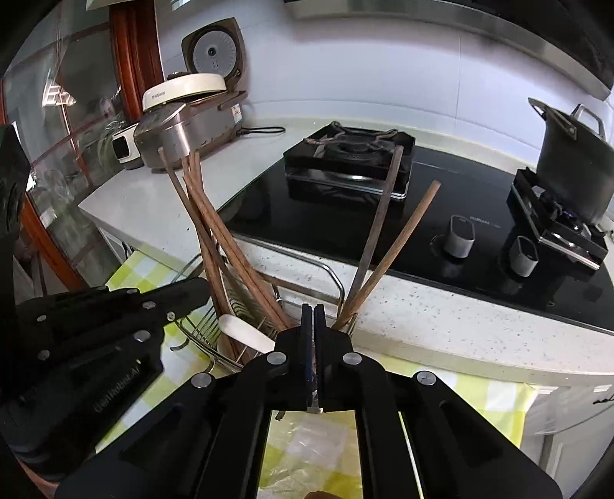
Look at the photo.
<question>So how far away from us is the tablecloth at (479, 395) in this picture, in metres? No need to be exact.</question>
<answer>The tablecloth at (479, 395) sits about 0.20 m away.</answer>
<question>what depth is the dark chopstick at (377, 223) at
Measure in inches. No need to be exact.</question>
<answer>Around 5 in.</answer>
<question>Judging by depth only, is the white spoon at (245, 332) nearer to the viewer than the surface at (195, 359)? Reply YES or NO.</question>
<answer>YES</answer>
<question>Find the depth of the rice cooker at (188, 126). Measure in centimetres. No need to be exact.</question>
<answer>Estimated at 47 cm.</answer>
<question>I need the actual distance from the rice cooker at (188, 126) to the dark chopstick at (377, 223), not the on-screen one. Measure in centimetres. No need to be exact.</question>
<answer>It's about 56 cm.</answer>
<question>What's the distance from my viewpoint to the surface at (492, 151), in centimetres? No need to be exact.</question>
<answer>46 cm or so.</answer>
